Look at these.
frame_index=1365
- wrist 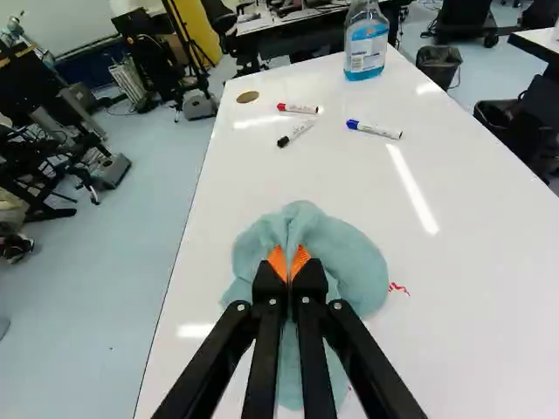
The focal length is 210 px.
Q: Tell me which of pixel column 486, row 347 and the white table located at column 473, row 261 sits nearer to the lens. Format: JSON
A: {"answer": "pixel column 486, row 347"}
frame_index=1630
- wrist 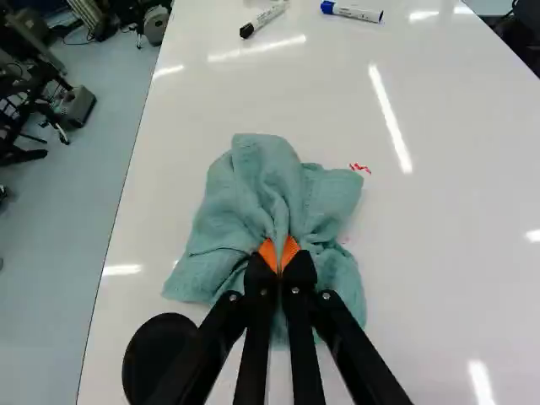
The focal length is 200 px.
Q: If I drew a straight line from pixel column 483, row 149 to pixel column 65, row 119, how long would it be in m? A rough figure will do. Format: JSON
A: {"answer_m": 2.5}
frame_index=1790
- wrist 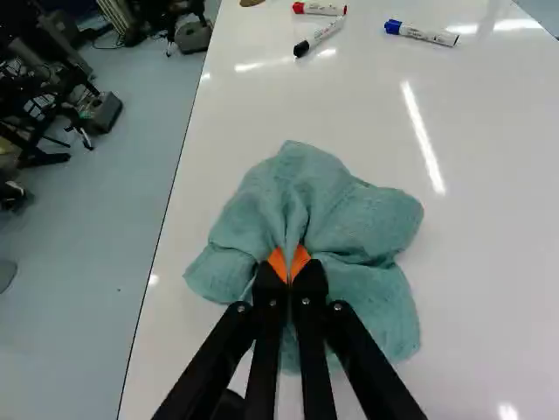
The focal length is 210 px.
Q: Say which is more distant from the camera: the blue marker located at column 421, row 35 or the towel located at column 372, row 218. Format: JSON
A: {"answer": "blue marker"}
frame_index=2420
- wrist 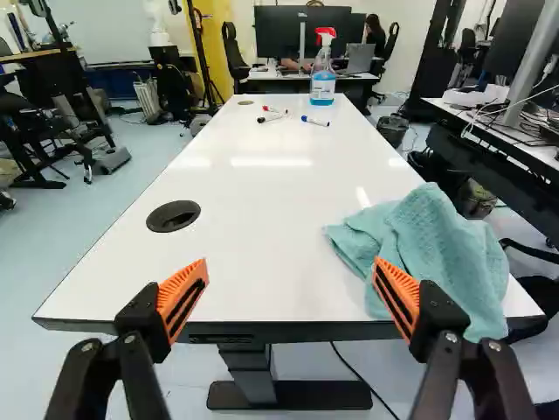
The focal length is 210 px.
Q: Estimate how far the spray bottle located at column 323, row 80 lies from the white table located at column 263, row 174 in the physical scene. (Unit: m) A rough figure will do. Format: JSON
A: {"answer_m": 0.7}
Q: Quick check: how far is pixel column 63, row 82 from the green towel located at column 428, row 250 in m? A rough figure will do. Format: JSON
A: {"answer_m": 2.9}
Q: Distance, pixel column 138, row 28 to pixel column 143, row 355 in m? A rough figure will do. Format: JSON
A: {"answer_m": 5.3}
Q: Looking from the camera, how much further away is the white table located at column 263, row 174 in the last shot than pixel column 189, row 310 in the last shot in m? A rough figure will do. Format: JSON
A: {"answer_m": 0.3}
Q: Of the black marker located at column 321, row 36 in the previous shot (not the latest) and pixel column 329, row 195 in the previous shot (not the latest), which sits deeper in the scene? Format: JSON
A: {"answer": "black marker located at column 321, row 36 in the previous shot (not the latest)"}
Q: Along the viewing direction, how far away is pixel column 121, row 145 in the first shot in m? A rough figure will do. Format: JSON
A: {"answer_m": 2.4}
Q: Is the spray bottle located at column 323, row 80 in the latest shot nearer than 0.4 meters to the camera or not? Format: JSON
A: {"answer": false}
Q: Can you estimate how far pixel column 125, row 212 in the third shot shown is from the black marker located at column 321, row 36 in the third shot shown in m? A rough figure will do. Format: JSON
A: {"answer_m": 1.5}
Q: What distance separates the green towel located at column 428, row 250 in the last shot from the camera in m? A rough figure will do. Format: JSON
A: {"answer_m": 0.2}
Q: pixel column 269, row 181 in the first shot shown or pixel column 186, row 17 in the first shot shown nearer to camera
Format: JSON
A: {"answer": "pixel column 269, row 181 in the first shot shown"}
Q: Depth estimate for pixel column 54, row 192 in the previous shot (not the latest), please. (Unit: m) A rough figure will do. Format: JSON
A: {"answer_m": 1.5}
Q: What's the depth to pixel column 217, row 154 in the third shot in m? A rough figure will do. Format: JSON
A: {"answer_m": 0.3}
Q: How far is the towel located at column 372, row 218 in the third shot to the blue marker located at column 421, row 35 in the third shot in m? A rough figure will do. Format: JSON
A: {"answer_m": 0.4}
